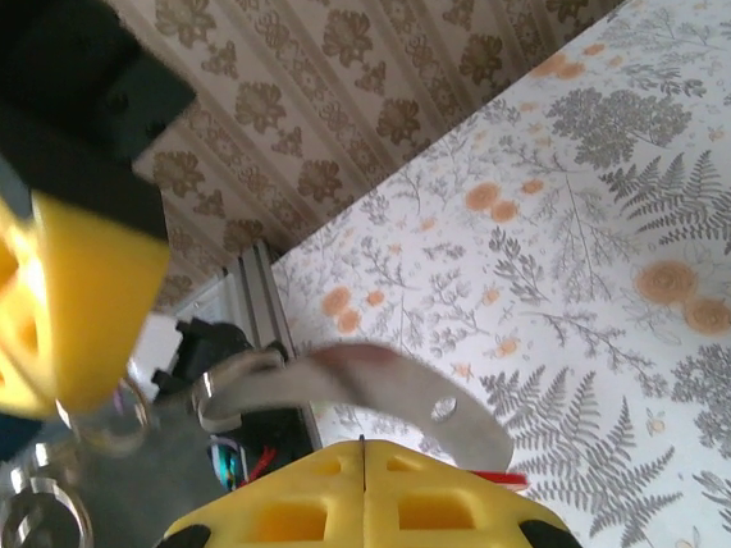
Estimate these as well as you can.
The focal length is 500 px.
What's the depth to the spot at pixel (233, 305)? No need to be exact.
69 cm
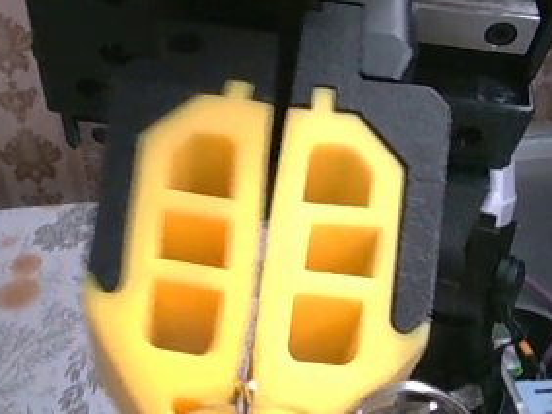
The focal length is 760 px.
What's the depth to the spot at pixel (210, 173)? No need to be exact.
13 cm
